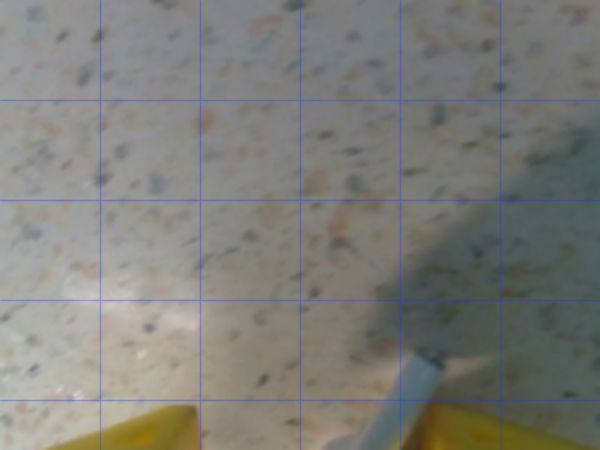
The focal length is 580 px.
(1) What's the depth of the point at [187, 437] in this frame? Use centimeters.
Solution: 8.5 cm
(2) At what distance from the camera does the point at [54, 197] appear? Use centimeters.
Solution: 10.0 cm
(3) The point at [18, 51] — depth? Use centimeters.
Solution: 9.5 cm
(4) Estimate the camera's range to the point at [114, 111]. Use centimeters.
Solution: 9.4 cm
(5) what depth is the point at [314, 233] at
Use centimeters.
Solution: 9.1 cm
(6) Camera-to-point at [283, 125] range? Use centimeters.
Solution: 8.8 cm
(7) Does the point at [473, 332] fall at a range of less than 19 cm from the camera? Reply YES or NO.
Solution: YES
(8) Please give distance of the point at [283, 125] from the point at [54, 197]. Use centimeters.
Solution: 4.3 cm
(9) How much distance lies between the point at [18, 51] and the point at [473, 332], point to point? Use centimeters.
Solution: 8.6 cm
